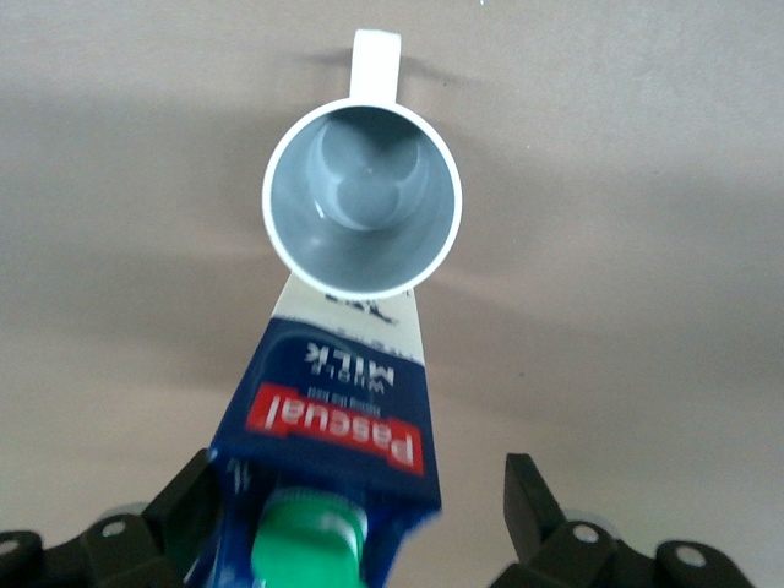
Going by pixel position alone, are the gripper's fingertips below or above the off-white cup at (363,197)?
below
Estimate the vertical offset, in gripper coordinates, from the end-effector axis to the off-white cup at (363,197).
112 millimeters up
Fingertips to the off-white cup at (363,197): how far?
approx. 175 millimeters
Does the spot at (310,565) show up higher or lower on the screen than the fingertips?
lower
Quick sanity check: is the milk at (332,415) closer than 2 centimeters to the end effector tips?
no
